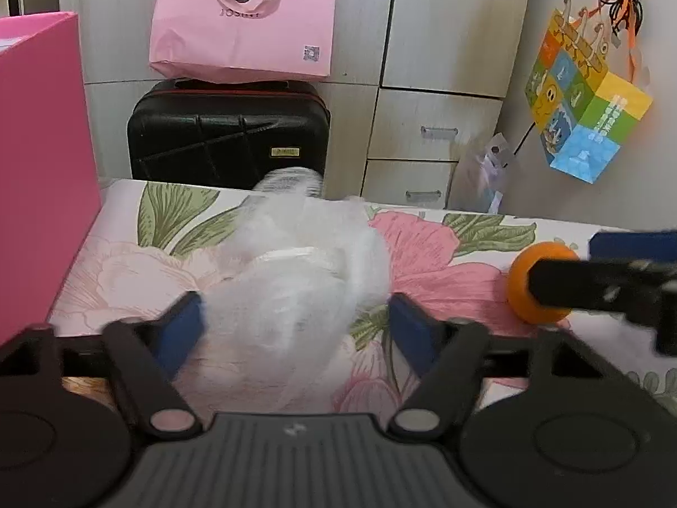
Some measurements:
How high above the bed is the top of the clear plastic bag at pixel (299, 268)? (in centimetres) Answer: It reaches 5.4cm.
